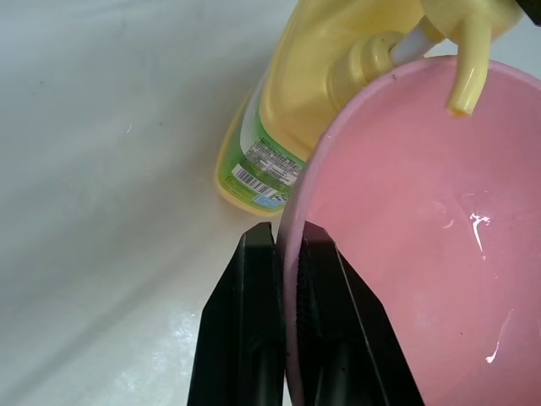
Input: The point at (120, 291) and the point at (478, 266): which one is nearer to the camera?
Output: point at (478, 266)
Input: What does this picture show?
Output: A black gripper holds the rim of a pink bowl next to a yellow pump bottle with a green label on a whitish surface.
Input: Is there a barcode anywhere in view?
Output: Yes, on the label.
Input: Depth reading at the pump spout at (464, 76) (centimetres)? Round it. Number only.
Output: 8
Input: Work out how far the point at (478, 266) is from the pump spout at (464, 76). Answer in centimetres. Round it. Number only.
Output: 10
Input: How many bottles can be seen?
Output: There is one bottle.
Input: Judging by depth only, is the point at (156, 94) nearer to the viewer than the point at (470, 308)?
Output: No
